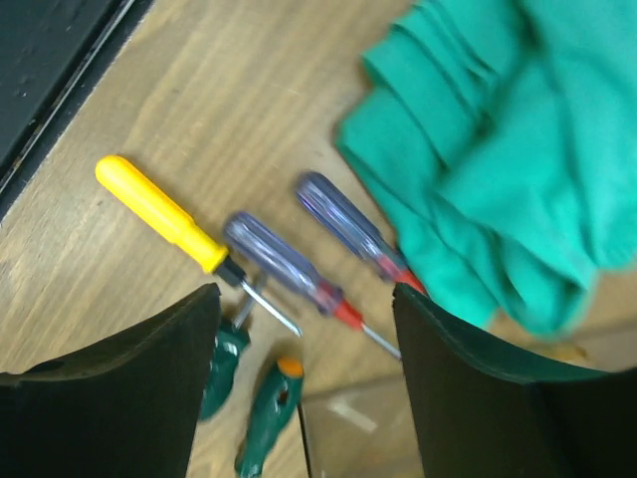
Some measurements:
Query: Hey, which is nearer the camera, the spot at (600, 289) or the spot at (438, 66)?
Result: Weighing the spot at (600, 289) against the spot at (438, 66) for camera distance, the nearer is the spot at (438, 66).
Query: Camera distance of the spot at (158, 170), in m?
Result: As far as I can tell, the spot at (158, 170) is 0.218 m from the camera.
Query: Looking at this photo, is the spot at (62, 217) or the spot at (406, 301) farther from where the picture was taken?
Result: Between the spot at (62, 217) and the spot at (406, 301), the greater distance from the camera belongs to the spot at (62, 217).
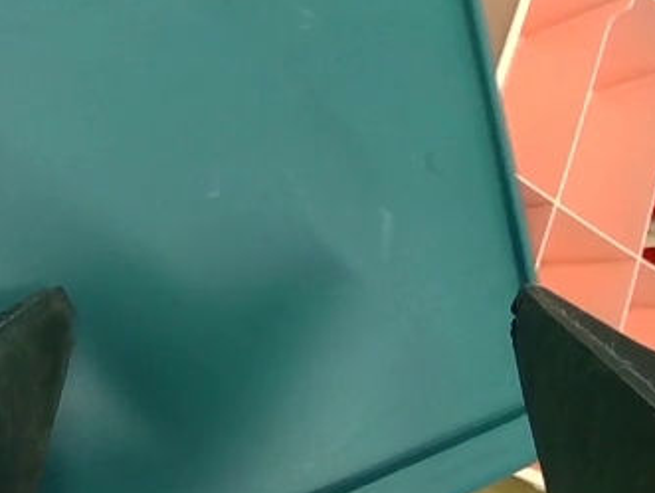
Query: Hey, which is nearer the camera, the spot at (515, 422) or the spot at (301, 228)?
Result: Weighing the spot at (515, 422) against the spot at (301, 228) for camera distance, the nearer is the spot at (301, 228).
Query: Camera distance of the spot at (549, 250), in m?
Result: As far as I can tell, the spot at (549, 250) is 0.391 m from the camera.
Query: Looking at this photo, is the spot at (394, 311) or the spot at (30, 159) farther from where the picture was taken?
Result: Between the spot at (394, 311) and the spot at (30, 159), the greater distance from the camera belongs to the spot at (394, 311).
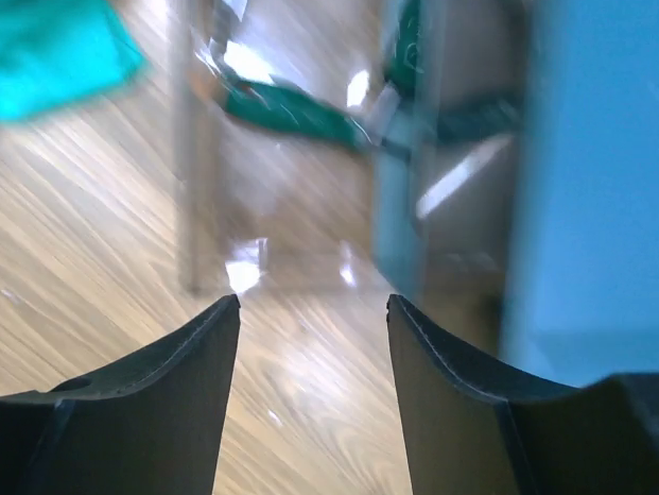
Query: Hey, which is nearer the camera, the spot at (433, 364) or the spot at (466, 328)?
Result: Weighing the spot at (433, 364) against the spot at (466, 328) for camera distance, the nearer is the spot at (433, 364).
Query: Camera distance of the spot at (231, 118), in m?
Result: As far as I can tell, the spot at (231, 118) is 0.240 m from the camera.
